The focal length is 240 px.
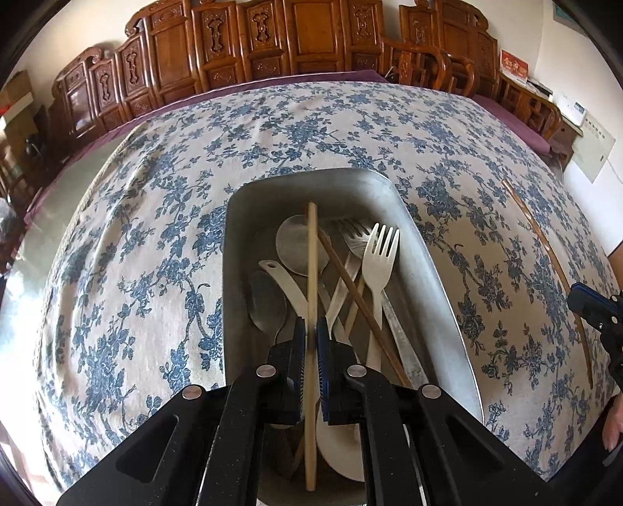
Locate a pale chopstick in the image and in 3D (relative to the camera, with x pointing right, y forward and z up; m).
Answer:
(311,273), at (0.000, 0.148, -0.005)

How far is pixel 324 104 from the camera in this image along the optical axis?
1.221ft

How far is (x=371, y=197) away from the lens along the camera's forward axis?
18.7cm

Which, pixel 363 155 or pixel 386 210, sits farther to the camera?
pixel 363 155

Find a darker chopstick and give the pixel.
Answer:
(362, 303)

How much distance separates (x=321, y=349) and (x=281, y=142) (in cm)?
29.1

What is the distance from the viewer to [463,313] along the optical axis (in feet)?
0.539

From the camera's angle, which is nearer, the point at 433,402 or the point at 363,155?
the point at 433,402

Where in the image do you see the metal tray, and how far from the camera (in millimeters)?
(234, 280), 147 millimeters

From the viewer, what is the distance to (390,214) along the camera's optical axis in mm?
175

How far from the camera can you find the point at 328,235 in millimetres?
198

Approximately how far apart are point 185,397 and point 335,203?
0.177m

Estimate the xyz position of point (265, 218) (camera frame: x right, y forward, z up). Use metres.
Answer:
(-0.038, 0.192, 0.038)

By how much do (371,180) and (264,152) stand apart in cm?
16.8

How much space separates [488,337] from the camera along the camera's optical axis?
15.2 centimetres

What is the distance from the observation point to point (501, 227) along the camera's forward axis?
0.692ft

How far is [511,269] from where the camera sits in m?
0.183

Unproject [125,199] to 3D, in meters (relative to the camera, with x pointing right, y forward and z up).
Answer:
(-0.259, 0.252, 0.092)

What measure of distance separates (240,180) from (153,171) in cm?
17.3

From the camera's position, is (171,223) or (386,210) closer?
(386,210)

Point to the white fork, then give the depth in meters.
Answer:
[379, 257], 0.172 meters
